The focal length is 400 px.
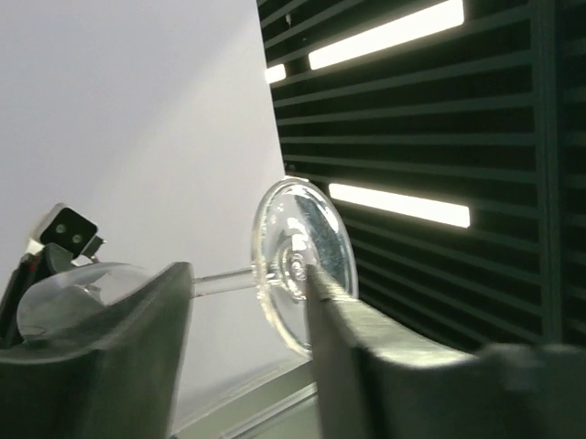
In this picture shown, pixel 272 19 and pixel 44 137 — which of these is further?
pixel 272 19

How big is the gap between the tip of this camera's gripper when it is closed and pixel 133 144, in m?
0.639

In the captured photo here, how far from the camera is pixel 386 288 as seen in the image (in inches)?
109.43

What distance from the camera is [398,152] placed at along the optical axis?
231.0cm

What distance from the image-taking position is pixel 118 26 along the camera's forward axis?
0.653 metres

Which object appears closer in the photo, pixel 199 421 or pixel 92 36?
pixel 92 36

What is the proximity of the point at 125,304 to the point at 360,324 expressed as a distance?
0.189ft

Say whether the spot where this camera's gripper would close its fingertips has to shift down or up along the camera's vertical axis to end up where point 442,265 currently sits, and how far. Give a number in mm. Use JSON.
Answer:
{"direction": "down", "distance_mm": 243}

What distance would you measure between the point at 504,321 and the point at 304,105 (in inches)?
72.16

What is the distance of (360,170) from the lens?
2.623 meters

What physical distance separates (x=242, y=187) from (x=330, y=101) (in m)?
1.938

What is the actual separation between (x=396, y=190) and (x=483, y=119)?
716 mm

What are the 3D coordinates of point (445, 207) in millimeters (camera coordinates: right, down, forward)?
(791, -64, 2140)

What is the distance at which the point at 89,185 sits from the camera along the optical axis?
67.5cm

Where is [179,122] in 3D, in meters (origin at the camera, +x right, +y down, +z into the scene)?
(-0.217, -0.185, 0.738)

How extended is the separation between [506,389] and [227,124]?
797 millimetres

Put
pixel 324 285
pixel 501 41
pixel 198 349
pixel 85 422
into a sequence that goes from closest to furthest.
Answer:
pixel 85 422 → pixel 324 285 → pixel 198 349 → pixel 501 41

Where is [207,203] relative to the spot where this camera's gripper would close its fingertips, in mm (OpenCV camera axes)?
(-158, -51, 652)

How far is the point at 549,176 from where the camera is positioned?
1673mm

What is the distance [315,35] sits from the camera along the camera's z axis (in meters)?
2.567

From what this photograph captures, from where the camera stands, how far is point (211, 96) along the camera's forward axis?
2.493ft

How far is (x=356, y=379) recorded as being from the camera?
2.58 inches

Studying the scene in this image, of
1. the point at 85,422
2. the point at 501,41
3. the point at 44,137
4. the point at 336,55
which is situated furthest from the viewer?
the point at 336,55

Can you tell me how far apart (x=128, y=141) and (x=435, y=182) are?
1.798m

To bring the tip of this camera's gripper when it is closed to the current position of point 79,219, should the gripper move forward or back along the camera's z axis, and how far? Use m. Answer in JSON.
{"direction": "forward", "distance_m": 0.217}

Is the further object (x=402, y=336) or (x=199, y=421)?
(x=199, y=421)

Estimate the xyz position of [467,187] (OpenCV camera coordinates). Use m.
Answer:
(0.846, -0.158, 2.006)
